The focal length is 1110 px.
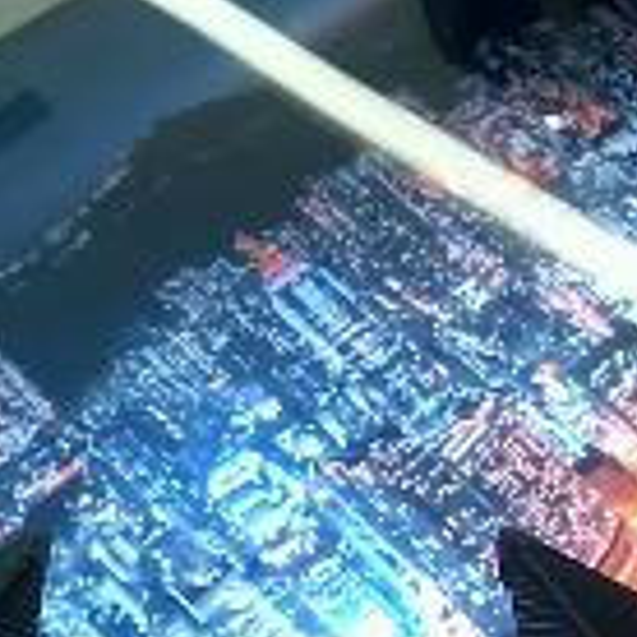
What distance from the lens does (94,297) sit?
0.70m

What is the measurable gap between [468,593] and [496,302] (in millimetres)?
192

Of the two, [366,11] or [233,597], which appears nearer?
[233,597]

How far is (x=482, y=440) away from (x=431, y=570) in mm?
84

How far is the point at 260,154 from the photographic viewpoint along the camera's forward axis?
774mm

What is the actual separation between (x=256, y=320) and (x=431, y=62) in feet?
0.86

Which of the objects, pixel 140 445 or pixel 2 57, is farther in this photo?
pixel 2 57

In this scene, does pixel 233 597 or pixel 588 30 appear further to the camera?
pixel 588 30

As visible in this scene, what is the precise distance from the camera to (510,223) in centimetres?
71.5

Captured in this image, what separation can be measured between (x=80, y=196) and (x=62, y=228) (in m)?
0.03

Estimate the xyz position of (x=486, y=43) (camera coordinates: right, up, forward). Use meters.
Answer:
(0.122, 0.200, 0.828)

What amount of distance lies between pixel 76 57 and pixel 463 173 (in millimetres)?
323

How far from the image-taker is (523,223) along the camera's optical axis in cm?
71.4

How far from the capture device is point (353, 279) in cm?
69.6

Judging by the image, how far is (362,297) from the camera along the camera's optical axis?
2.250ft

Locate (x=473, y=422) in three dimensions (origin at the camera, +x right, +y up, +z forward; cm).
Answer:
(8.6, -5.8, 62.3)

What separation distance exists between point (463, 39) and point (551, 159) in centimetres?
13.8

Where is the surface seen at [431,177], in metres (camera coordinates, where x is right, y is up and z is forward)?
(0.074, 0.093, 0.746)

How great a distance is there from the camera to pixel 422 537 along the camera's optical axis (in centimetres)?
57.9

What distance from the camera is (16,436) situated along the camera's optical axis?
64.0 centimetres

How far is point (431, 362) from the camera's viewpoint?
651 mm
